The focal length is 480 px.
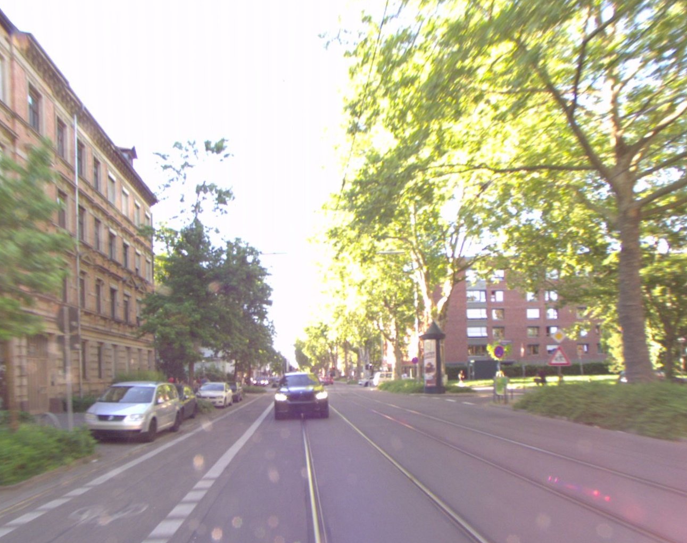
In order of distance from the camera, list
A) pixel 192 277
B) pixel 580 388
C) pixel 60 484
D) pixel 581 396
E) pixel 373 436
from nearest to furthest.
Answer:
pixel 60 484 → pixel 373 436 → pixel 581 396 → pixel 580 388 → pixel 192 277

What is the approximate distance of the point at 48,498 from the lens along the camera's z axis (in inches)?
257

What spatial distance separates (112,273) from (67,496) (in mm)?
22924

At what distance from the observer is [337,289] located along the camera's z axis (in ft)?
164

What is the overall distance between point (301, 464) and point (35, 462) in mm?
4605

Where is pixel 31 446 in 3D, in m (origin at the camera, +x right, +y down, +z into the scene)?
(-5.60, 3.02, 7.69)

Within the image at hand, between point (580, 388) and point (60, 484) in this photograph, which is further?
point (580, 388)

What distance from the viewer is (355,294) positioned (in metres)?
42.9

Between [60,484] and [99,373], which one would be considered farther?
[99,373]

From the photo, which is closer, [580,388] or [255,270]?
[580,388]

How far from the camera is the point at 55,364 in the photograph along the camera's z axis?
1990 centimetres

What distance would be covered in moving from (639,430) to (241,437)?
10344 millimetres

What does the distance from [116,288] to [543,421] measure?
2392cm

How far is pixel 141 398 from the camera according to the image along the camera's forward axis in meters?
14.3

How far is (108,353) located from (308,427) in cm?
1614

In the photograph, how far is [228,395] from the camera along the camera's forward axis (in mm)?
26565

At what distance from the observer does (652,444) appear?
10.9 metres

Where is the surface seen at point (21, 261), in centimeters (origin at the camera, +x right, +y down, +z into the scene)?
(-568, -20, 822)

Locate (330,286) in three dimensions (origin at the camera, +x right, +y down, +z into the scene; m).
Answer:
(-1.65, 1.68, 49.84)

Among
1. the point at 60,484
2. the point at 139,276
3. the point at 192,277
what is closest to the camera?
the point at 60,484

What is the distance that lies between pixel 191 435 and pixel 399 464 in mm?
8533

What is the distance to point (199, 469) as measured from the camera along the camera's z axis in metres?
8.32

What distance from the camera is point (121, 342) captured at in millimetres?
27982
